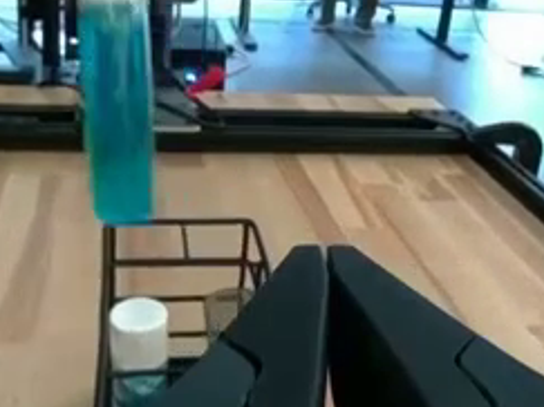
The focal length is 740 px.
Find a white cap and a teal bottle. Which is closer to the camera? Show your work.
White cap: at (142, 314), depth ≈ 28.0 cm
Teal bottle: at (117, 79), depth ≈ 22.6 cm
Comparison: 22.6 < 28.0
Answer: teal bottle
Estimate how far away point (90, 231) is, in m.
0.541
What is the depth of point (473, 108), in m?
3.334
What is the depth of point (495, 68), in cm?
401.3
